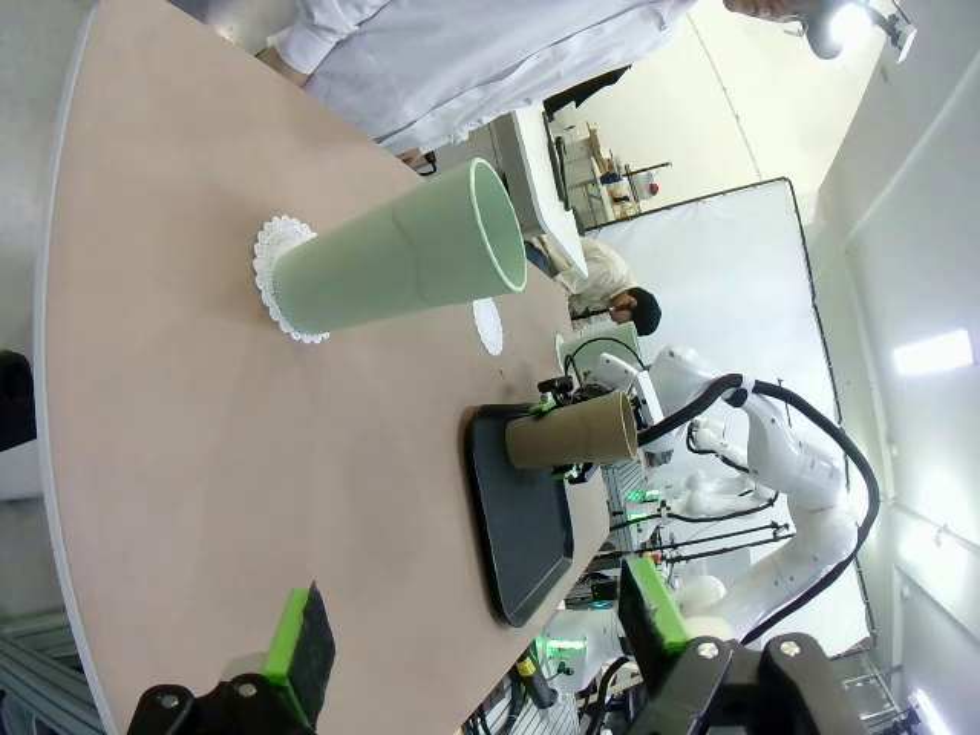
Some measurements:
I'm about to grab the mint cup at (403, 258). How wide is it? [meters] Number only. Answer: 0.071
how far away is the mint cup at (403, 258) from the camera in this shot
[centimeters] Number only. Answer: 31.8
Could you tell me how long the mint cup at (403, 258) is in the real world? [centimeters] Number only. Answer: 17.3
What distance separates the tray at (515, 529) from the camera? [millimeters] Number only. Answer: 672
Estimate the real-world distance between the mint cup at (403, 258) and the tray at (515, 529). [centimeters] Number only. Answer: 44.6
